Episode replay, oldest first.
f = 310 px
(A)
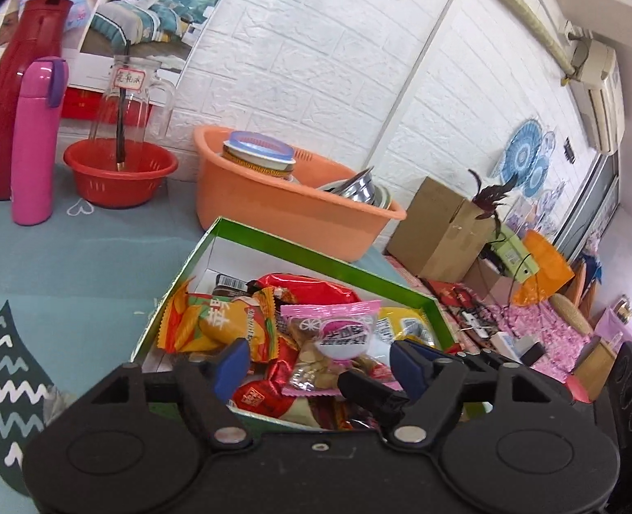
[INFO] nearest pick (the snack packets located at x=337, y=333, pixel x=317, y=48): the snack packets located at x=337, y=333
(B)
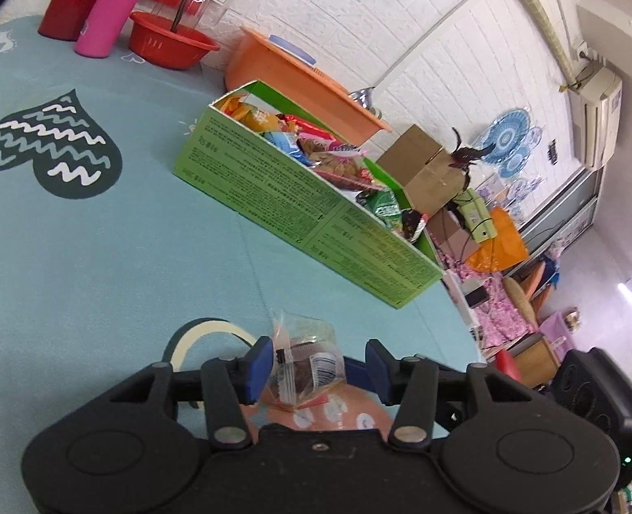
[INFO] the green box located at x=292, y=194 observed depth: 0.24 meters
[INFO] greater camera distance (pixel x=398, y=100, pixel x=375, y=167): pixel x=398, y=100
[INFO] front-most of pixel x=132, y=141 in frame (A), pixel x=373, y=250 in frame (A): pixel x=132, y=141 in frame (A)
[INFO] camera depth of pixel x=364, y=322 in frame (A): 0.21 meters
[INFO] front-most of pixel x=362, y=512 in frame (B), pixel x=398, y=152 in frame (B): pixel x=362, y=512 in frame (B)
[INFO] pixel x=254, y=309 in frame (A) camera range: 0.22 meters
